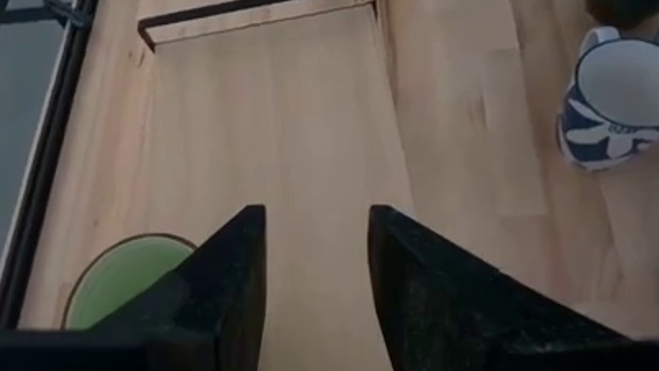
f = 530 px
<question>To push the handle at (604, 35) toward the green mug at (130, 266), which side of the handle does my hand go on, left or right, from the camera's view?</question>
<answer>right</answer>
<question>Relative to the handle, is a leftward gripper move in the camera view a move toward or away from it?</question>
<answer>away from</answer>
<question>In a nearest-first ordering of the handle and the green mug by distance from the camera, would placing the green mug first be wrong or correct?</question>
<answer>correct</answer>
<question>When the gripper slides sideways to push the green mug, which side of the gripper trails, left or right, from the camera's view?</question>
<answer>right</answer>
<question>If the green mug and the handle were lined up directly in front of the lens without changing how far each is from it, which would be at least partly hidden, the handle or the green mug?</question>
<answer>the handle</answer>
